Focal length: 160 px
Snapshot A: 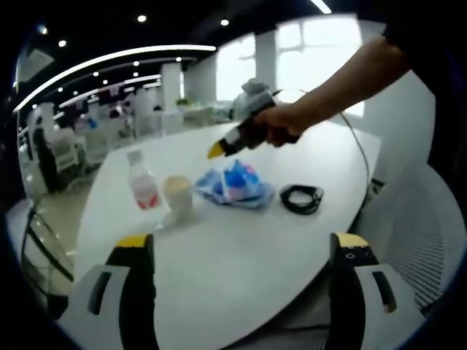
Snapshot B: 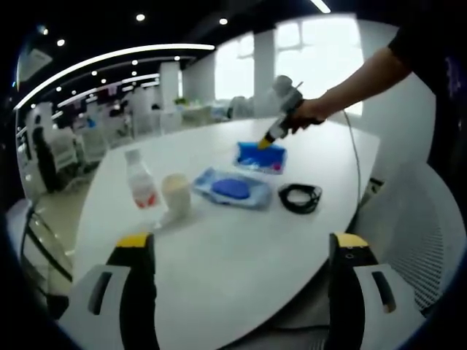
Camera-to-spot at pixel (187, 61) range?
484.5 centimetres

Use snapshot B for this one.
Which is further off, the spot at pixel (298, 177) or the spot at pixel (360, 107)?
the spot at pixel (360, 107)

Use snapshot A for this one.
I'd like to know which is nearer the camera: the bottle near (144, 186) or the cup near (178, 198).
the bottle

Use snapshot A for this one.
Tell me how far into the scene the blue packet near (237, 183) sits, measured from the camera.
38.2 centimetres

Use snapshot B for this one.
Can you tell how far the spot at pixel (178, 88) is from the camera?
503.7 centimetres

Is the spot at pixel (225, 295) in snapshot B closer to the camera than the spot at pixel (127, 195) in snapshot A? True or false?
true

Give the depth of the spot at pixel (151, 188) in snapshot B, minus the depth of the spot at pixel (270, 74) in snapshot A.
-246.6 centimetres

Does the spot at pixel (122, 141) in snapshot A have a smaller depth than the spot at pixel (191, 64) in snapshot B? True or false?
true

